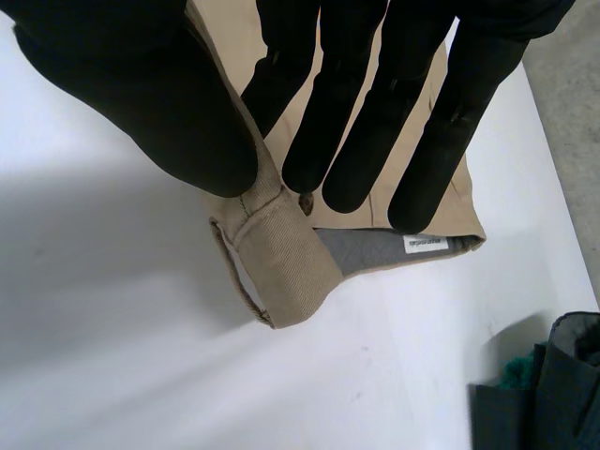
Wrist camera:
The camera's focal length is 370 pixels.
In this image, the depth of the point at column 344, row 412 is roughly 26.5 centimeters.
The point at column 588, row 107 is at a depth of 61.3 centimeters.
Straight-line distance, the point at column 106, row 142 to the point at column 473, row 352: 37.8 centimeters.
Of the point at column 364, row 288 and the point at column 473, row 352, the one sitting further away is the point at column 473, row 352.
